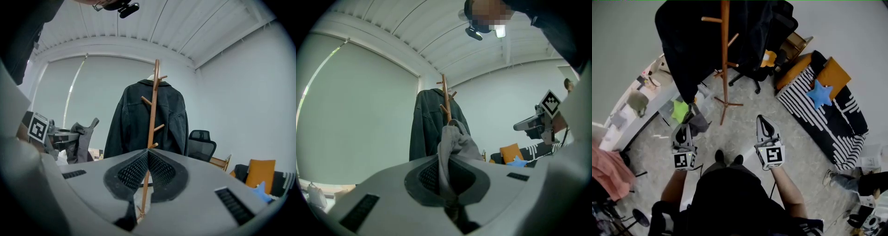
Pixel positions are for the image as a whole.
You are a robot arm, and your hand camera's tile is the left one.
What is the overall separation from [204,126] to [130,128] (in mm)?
1633

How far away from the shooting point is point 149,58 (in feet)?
4.357

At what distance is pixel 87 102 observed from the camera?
109.8 centimetres

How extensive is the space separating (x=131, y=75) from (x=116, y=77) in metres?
0.314

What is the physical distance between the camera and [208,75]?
118.4 cm

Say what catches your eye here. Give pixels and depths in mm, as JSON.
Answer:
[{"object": "coat stand", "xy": [155, 105], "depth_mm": 468}]

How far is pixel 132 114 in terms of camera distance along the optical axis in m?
0.469

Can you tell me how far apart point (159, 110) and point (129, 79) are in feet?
3.929

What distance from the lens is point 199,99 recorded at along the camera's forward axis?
1484 millimetres

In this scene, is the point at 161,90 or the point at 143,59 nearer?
the point at 161,90

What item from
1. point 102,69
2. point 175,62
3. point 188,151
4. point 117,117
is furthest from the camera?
point 175,62

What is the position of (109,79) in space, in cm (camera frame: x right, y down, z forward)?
(-76.6, -76.7, 121.2)

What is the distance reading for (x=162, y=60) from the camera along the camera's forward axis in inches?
49.28

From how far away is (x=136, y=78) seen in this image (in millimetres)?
1339

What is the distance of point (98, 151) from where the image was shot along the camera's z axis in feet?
3.634

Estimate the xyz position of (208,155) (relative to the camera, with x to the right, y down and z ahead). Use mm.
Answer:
(875, 559, 775)

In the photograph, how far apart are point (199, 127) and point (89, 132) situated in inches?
74.64

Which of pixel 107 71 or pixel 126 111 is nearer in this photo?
pixel 126 111
